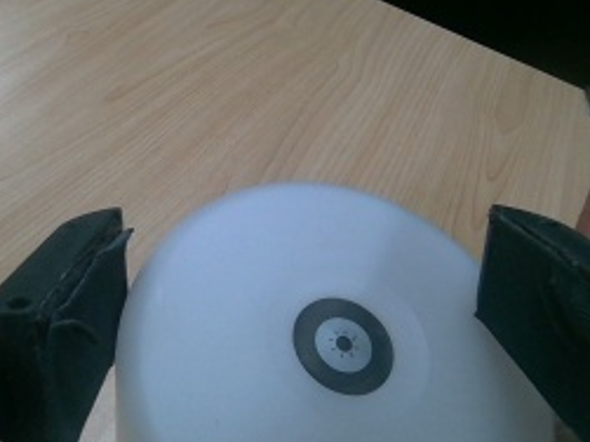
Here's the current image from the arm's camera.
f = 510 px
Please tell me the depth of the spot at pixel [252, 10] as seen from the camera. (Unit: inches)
15.8 in
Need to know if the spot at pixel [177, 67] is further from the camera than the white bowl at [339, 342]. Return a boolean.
true
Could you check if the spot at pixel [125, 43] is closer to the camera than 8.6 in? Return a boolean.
false
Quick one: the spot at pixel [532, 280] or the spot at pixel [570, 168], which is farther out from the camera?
the spot at pixel [570, 168]
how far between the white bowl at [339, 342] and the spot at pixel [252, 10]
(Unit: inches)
14.6 in
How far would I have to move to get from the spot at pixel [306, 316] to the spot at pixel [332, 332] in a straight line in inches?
0.2 in
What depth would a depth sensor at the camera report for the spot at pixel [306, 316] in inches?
3.4 in
